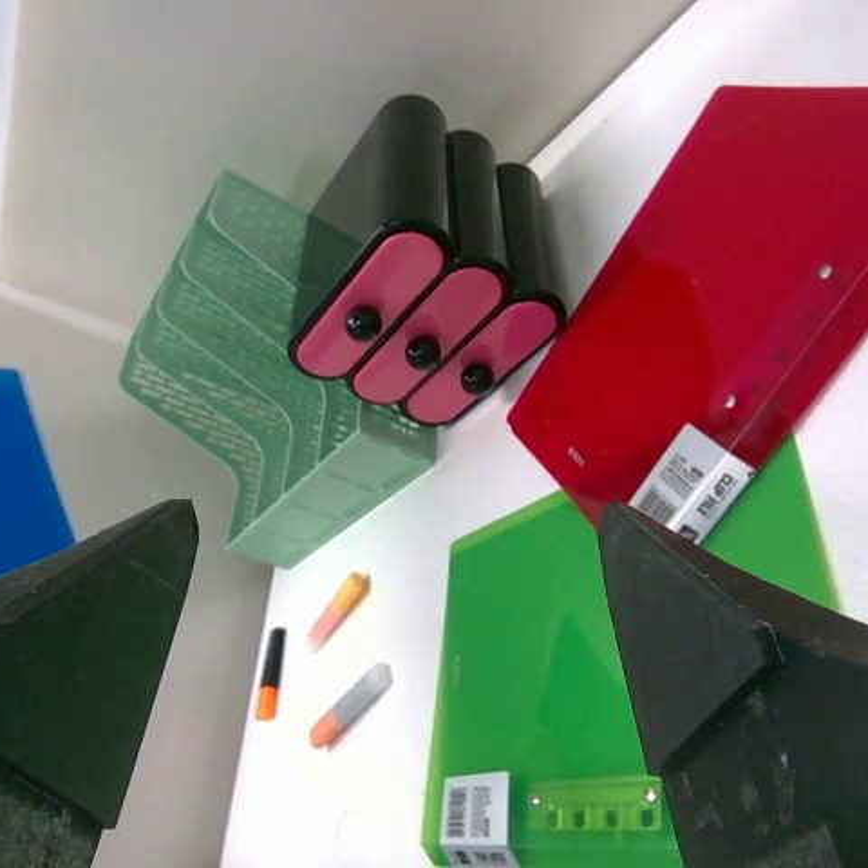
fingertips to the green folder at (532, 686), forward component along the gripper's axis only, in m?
Approx. 0.094 m.
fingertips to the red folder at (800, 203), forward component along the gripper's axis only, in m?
Approx. 0.303 m.
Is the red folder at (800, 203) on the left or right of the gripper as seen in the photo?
Right, judging by the image.
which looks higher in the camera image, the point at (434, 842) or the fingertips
The fingertips are higher in the camera image.
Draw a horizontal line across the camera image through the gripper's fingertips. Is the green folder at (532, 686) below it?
Yes.
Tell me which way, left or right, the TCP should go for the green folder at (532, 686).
Looks like right.
